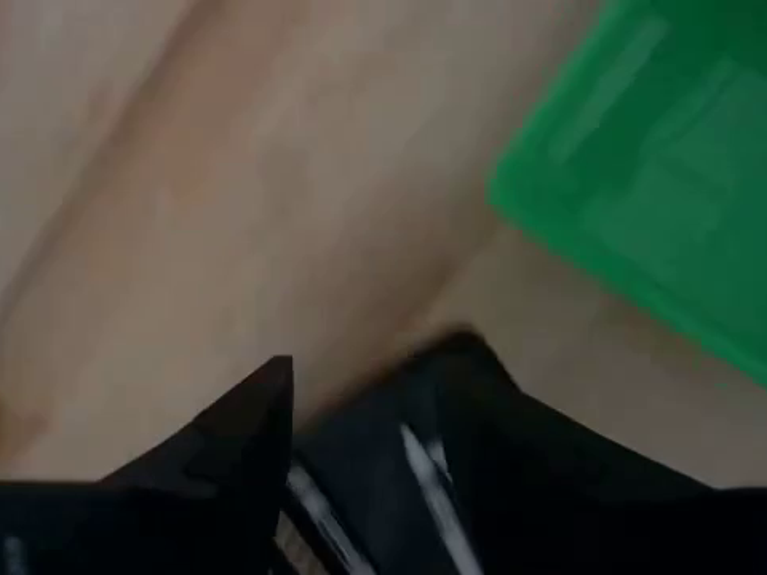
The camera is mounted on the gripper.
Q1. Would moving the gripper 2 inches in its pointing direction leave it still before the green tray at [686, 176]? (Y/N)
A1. Y

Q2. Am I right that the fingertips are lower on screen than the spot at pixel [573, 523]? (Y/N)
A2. N

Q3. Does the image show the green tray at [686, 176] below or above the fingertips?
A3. above

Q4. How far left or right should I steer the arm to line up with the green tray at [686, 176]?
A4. 11.2 centimetres to the right

